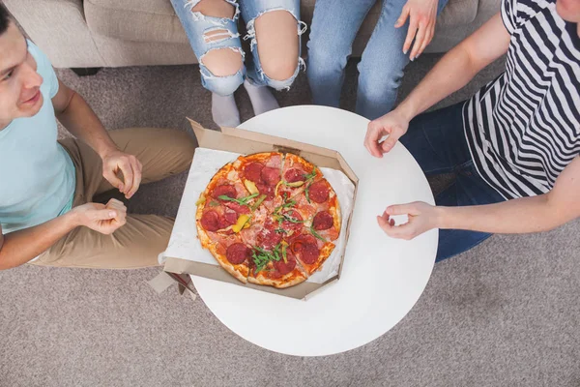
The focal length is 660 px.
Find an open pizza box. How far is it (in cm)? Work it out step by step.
Pixel: (190, 196)
Edges: (159, 260), (337, 152)
Apparent size = sqrt((337 - 159)**2 + (260 - 152)**2) = 208 px
Physical size ~ 46.8 cm
Depth = focal length * physical size / apparent size = 660 * 46.8 / 208 = 148.5 cm
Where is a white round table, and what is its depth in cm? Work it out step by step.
Pixel: (364, 260)
Edges: (304, 355), (366, 119)
Apparent size = sqrt((366 - 304)**2 + (355 - 119)**2) = 244 px
Physical size ~ 53.9 cm
Depth = focal length * physical size / apparent size = 660 * 53.9 / 244 = 145.8 cm
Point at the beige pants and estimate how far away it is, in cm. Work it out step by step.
Pixel: (137, 226)
Edges: (85, 265), (164, 130)
Apparent size = sqrt((164 - 85)**2 + (265 - 130)**2) = 156 px
Physical size ~ 39.9 cm
Depth = focal length * physical size / apparent size = 660 * 39.9 / 156 = 168.8 cm
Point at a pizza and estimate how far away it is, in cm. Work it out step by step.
Pixel: (269, 218)
Edges: (197, 208), (338, 229)
Apparent size = sqrt((338 - 197)**2 + (229 - 208)**2) = 143 px
Physical size ~ 32.1 cm
Depth = focal length * physical size / apparent size = 660 * 32.1 / 143 = 148.2 cm
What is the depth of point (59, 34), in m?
1.79
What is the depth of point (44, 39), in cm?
181.6
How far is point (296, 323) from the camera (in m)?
1.44
